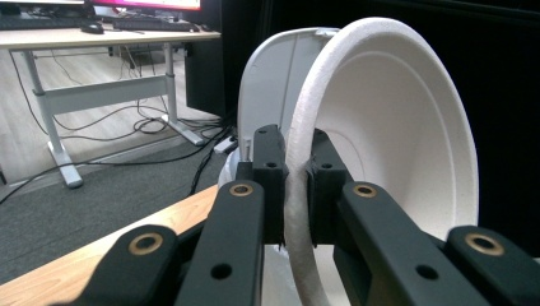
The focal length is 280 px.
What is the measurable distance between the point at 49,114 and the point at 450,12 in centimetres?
187.0

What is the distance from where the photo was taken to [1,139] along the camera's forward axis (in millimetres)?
1666

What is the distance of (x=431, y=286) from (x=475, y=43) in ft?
3.626

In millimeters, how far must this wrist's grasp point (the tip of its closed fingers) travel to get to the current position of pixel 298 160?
20

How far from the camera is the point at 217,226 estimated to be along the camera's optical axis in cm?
6.2

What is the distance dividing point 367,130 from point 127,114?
2.295m

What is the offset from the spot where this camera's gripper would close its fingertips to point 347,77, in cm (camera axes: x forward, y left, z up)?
(5.1, -3.6, 4.7)

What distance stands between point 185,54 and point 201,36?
0.444 m

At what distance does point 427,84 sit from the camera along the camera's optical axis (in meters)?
0.176

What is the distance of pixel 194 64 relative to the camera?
1885 mm

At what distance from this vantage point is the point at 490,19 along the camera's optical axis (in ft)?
2.736

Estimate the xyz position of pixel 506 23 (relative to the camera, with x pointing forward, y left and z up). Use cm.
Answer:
(81.6, -70.2, 38.5)

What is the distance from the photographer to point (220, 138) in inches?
78.46

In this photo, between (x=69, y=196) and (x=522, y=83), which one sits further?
(x=69, y=196)

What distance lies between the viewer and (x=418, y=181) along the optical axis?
0.193m

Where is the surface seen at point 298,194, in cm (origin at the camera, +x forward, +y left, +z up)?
(8.9, -0.9, -1.3)

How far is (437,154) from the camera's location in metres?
0.188

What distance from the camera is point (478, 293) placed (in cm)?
4.6

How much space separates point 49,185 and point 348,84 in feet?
5.645

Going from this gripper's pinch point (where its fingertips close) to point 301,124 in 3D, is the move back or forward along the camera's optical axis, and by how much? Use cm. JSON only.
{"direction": "back", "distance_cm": 1.9}

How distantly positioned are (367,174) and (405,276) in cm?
15.4

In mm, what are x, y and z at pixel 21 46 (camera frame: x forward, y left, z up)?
(998, 904, 387)

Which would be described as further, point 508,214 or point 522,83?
point 508,214

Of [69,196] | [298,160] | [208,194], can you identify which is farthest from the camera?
[69,196]

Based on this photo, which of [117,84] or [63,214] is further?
[117,84]

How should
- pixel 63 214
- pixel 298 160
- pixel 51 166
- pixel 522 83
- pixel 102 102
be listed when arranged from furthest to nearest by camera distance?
pixel 102 102 > pixel 51 166 > pixel 63 214 > pixel 522 83 > pixel 298 160

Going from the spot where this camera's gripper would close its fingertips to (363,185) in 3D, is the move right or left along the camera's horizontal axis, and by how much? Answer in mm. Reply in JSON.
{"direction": "right", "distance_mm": 17}
